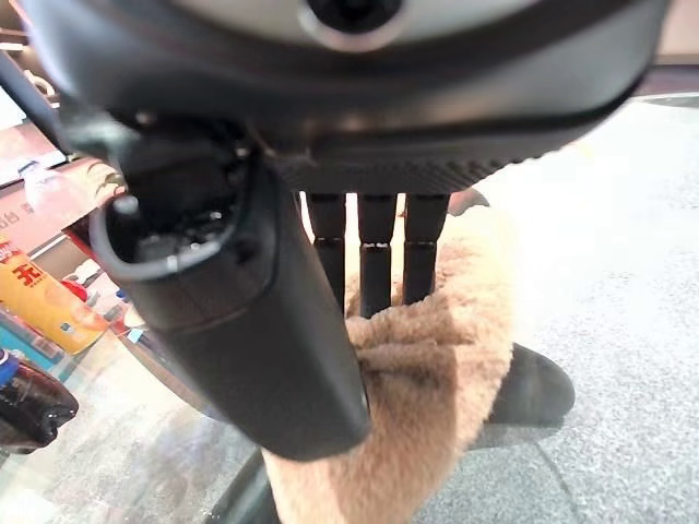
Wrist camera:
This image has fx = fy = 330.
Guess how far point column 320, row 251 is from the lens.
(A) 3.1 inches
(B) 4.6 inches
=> B
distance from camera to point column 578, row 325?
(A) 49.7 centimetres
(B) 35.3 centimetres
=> A
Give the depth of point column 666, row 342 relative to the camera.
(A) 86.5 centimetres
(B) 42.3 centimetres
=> B
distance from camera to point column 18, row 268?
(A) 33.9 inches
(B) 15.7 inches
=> B
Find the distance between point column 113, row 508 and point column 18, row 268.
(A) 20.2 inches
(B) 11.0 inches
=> A
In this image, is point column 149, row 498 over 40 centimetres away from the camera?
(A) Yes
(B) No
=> A
